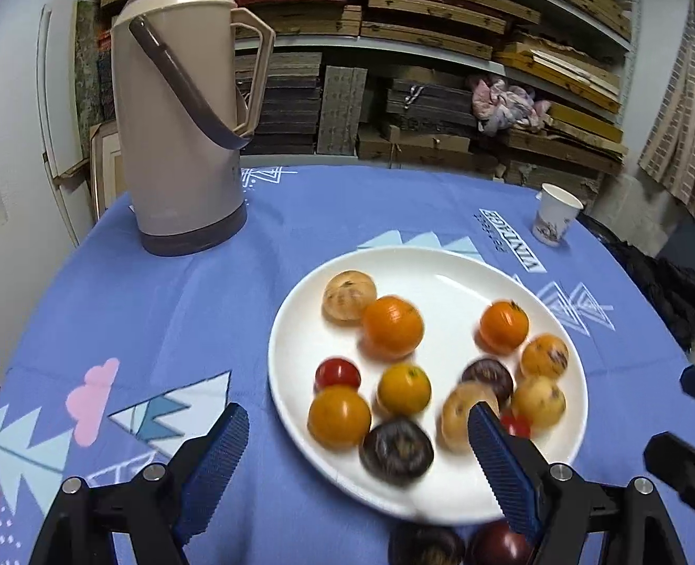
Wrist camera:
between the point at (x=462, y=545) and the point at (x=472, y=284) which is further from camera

The point at (x=472, y=284).

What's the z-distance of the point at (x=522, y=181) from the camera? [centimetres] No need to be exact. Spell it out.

One hundred twenty-six centimetres.

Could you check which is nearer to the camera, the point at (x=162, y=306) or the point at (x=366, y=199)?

The point at (x=162, y=306).

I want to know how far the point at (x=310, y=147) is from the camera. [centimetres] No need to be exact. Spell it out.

One hundred twenty-nine centimetres.

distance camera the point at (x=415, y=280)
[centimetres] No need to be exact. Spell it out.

Thirty-two centimetres.

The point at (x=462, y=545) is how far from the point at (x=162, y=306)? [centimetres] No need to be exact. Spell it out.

Thirty-three centimetres.

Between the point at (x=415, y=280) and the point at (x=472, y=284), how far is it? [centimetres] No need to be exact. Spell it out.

Six centimetres.

